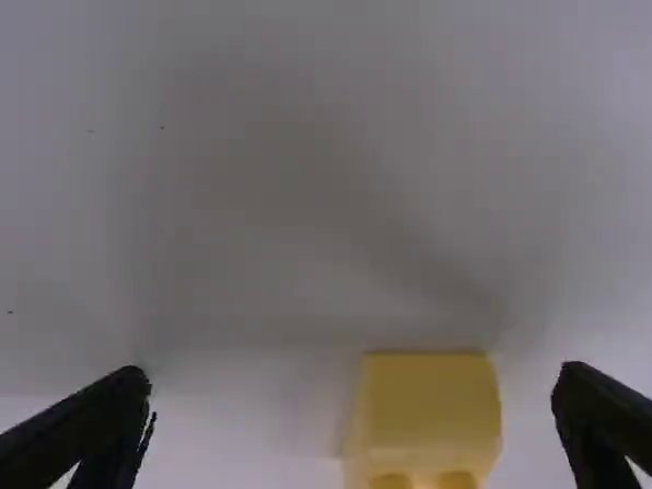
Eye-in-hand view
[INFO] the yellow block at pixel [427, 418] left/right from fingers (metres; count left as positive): -0.016
